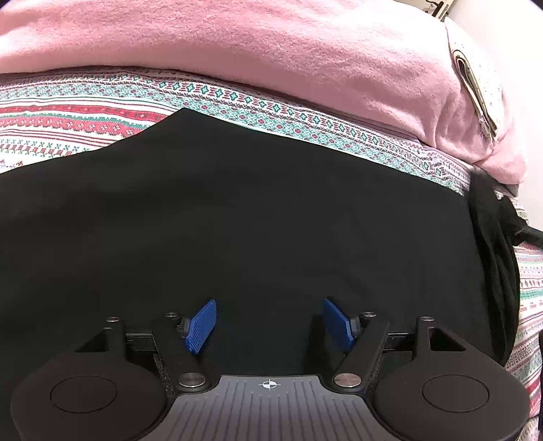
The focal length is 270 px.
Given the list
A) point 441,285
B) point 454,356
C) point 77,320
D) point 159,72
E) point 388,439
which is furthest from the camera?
point 159,72

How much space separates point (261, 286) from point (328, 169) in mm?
137

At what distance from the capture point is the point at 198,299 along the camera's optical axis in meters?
0.15

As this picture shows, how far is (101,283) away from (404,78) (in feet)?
1.38

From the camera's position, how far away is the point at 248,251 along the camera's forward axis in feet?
0.58

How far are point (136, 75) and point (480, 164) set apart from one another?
2.068ft

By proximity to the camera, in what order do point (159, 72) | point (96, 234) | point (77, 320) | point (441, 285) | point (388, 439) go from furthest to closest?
point (159, 72) > point (441, 285) > point (96, 234) > point (77, 320) > point (388, 439)

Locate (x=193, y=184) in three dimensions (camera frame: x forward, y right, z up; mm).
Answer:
(189, -57, 27)

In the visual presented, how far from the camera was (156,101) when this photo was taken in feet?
0.81

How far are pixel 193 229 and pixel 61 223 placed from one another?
3.78 inches

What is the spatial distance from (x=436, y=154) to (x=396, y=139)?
3.33 inches

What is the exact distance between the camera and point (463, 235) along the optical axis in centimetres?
28.4

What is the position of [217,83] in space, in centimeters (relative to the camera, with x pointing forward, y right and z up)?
(29.6, -6.6, 17.3)

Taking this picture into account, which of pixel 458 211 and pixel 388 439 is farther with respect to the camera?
pixel 458 211

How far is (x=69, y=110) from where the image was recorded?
0.21m

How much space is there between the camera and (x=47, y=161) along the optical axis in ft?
0.51

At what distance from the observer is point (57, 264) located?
12.4cm

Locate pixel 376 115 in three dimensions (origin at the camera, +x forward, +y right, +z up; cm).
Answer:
(34.5, 15.3, 15.5)

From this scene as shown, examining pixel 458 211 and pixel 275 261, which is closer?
pixel 275 261

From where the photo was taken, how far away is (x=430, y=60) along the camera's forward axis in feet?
1.00

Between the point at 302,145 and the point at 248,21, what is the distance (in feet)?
0.56

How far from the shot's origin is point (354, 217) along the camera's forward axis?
0.23 meters

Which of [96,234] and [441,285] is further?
[441,285]
